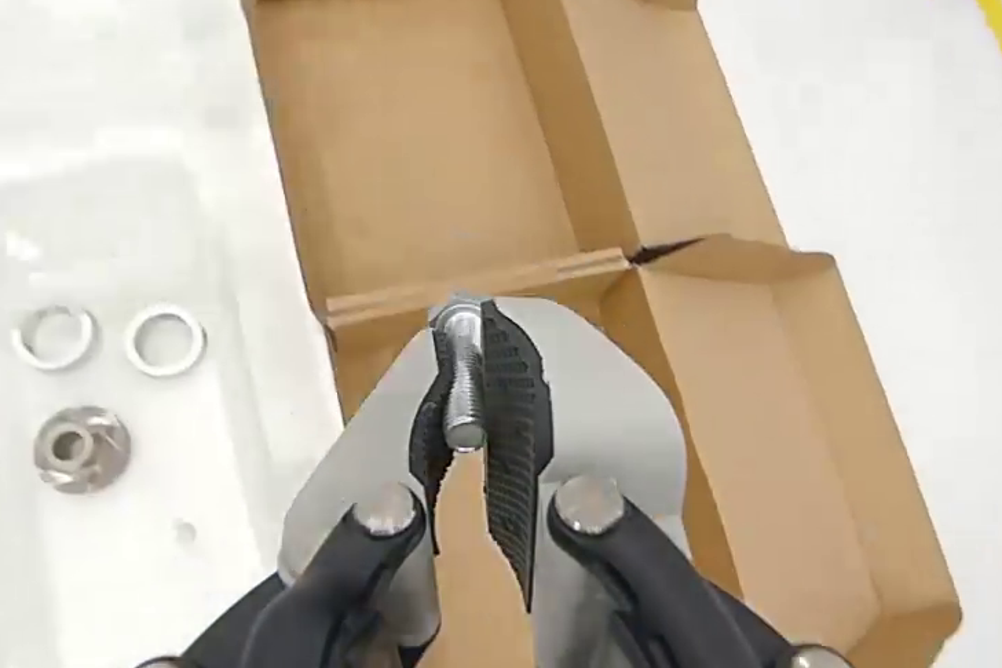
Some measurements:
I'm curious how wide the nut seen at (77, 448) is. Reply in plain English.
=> Side to side, the width of the nut seen at (77, 448) is about 5.8 cm.
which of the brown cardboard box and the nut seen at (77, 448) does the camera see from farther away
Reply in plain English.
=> Of the brown cardboard box and the nut seen at (77, 448), the one sitting further away is the brown cardboard box.
